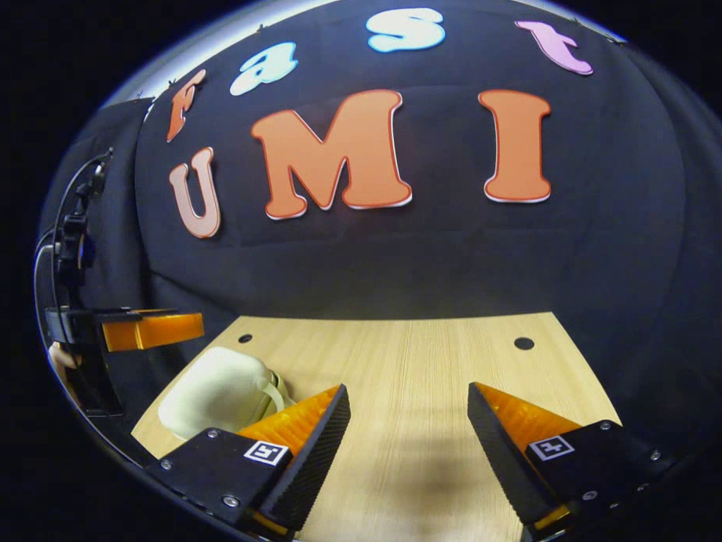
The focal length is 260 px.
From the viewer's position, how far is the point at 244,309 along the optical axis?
0.841 m

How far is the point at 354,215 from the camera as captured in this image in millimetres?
564

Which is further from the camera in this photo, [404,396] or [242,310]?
[242,310]

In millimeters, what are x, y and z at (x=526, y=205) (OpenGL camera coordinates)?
(354, 170, -449)

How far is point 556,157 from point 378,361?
679 millimetres

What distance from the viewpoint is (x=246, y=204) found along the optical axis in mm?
612

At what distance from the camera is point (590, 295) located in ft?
1.619

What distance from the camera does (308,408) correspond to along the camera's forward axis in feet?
0.380

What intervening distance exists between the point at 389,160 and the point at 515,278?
0.437m

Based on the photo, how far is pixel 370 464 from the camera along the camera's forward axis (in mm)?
306

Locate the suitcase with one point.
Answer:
(215, 391)

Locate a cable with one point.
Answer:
(62,206)

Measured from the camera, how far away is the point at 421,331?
0.649 m

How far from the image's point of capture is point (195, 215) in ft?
2.187

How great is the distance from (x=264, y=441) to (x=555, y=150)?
0.657m

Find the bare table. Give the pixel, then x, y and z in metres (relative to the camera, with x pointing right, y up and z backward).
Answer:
(414, 361), at (0.120, -0.239, -0.543)

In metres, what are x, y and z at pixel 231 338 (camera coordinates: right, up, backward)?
(-0.470, -0.260, -0.785)

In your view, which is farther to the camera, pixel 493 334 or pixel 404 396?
pixel 493 334

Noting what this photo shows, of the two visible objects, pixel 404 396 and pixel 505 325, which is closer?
pixel 404 396

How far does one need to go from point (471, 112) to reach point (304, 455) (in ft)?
1.946
